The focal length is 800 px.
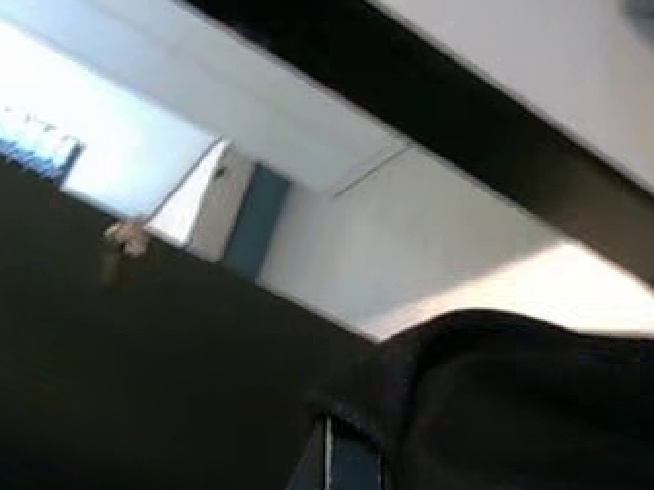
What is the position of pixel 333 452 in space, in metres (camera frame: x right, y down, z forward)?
(0.001, 0.022, 0.081)

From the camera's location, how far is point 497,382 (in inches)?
3.37

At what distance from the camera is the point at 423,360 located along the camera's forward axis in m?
0.093

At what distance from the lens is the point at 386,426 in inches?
3.22

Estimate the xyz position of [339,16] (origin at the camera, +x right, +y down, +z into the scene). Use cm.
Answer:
(1.5, -28.0, 99.2)

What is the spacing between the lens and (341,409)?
0.086m

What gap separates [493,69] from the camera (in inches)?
40.09

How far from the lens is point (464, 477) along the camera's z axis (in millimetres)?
74

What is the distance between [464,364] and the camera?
8.8 centimetres

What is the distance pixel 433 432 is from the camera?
0.262 feet

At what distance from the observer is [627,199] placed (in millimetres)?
1078
